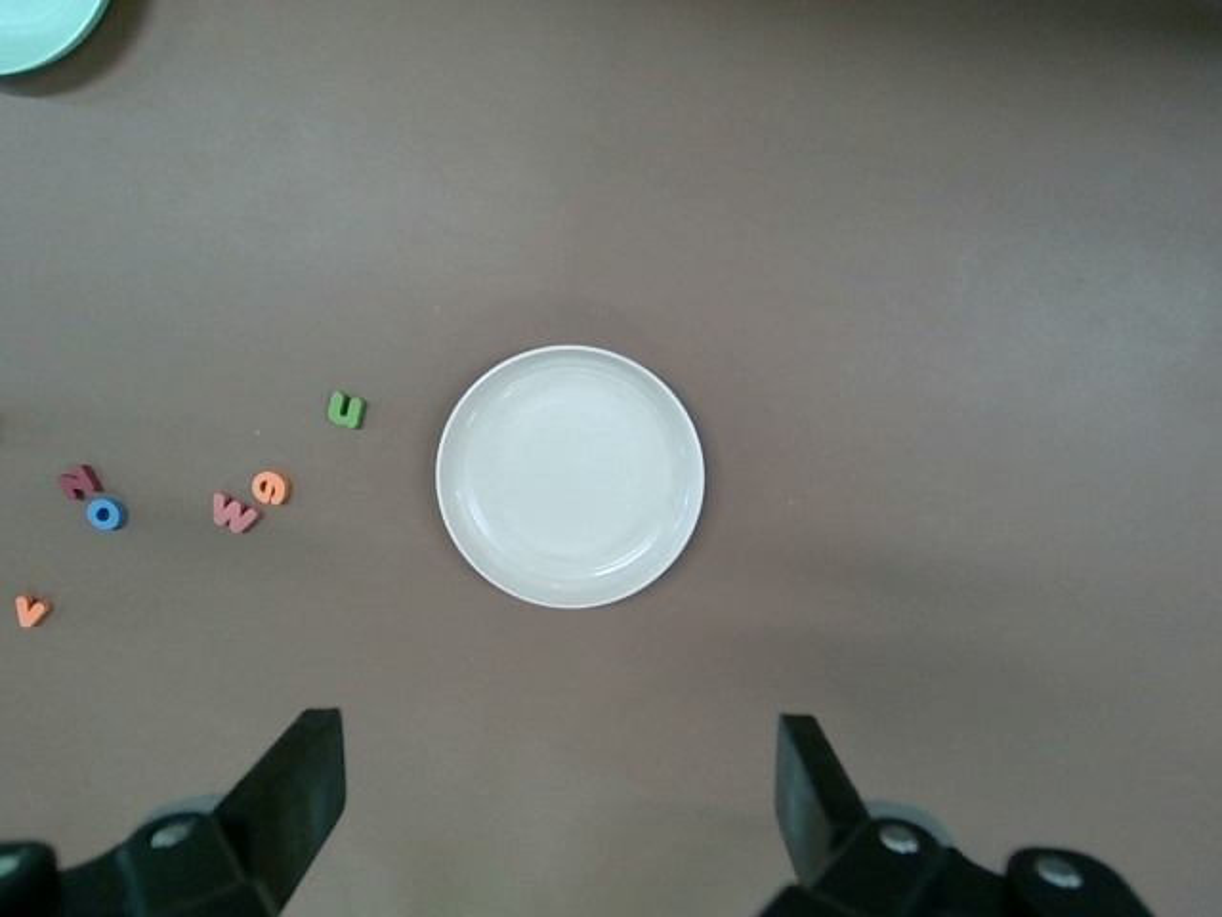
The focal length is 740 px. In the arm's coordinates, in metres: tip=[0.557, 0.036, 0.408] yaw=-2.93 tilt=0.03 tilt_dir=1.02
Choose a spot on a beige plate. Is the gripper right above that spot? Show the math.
Beige plate: at (568, 476)
Where the gripper would land: (606, 467)
Gap right in the picture ~ -0.029 m
Gap up in the picture ~ -0.006 m
Picture right, in the arm's axes = (cos(yaw), sin(yaw)) = (cos(-2.93), sin(-2.93)) = (-0.978, -0.210)
Picture up, in the arm's axes = (-sin(yaw), cos(yaw)) = (0.210, -0.978)
Move = gap right * picture right + gap up * picture up = -0.029 * (-0.978, -0.210) + (-0.006) * (0.210, -0.978) = (0.027, 0.012) m
Target = tip + move = (0.557, 0.036) + (0.027, 0.012) = (0.584, 0.048) m
Length of the move = sqrt(0.027**2 + 0.012**2) = 0.030 m
Lined up (within 0.02 m)? 0.030 >= 0.02, so no
